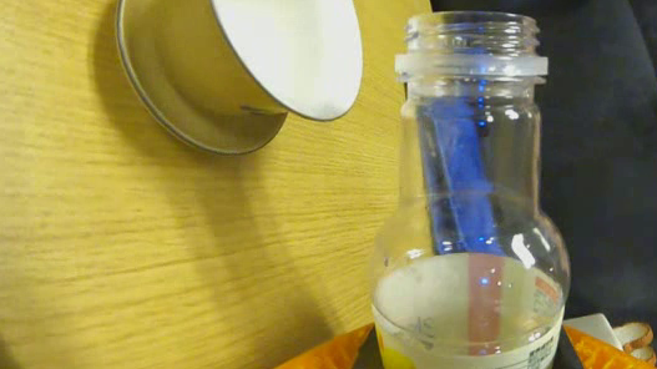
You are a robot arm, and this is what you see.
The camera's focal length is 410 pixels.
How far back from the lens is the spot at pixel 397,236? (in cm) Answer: 9.6cm.
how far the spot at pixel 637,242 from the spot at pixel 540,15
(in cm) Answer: 44.5cm.
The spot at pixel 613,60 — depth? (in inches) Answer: 18.0in.
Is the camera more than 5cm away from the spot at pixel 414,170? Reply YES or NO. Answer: YES.
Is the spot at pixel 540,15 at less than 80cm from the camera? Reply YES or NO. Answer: YES.
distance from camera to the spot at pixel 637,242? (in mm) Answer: 442mm.
